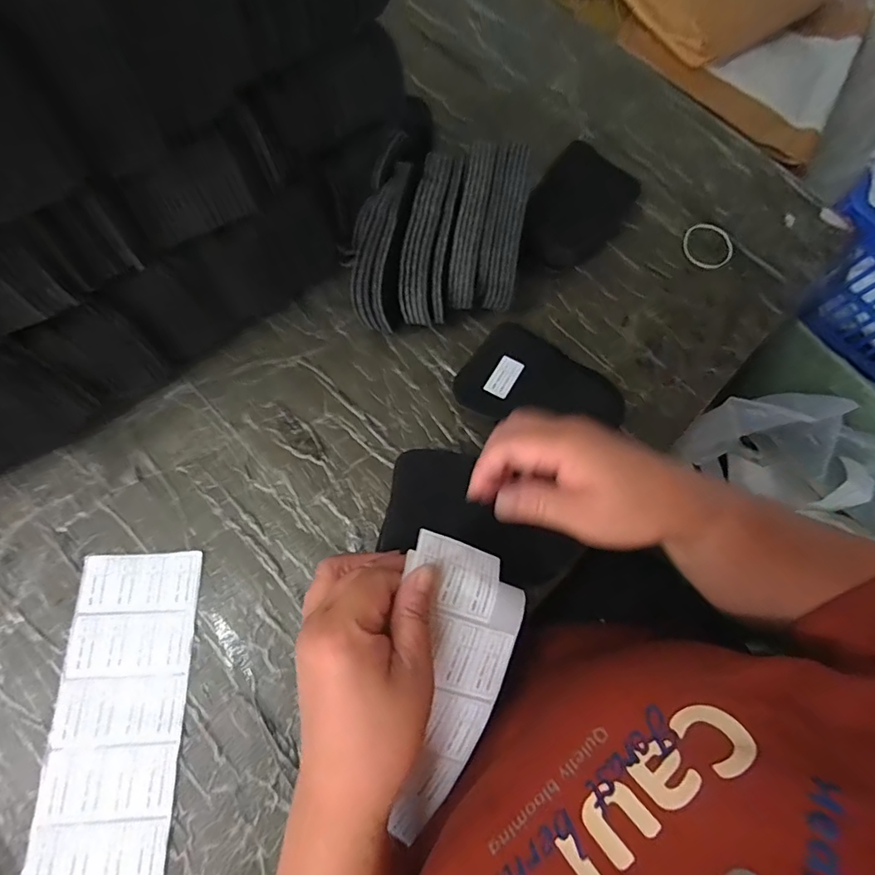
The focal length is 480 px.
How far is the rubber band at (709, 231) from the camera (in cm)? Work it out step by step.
Opposite edges: (681, 246), (734, 246)
Real span ~ 5.9 cm
Span in pixels = 734 - 681 = 53 px
Depth = focal length * real span / span in pixels = 480 * 5.9 / 53 = 53.4 cm
